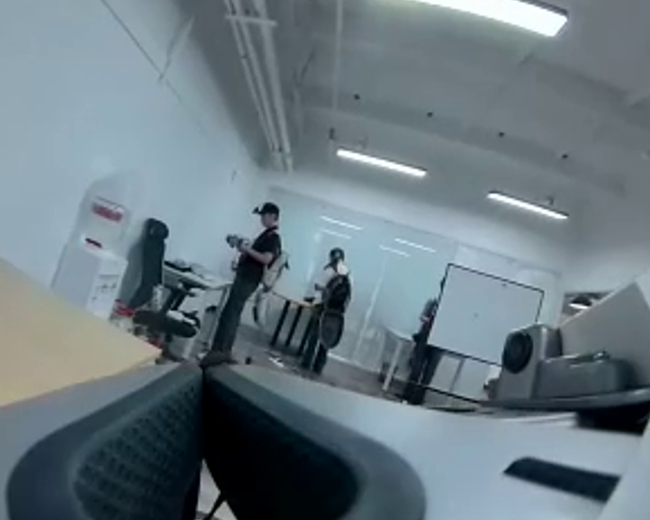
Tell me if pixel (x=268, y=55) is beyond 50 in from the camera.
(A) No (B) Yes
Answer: B
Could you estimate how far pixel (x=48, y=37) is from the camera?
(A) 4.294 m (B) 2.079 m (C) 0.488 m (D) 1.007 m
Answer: D
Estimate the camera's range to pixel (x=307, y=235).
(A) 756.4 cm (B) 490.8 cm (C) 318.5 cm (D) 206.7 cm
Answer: B
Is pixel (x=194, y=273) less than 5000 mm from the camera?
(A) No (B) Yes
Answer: B
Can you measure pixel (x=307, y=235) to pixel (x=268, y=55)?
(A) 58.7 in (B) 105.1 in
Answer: B
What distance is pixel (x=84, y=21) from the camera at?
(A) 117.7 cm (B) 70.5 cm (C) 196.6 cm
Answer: A
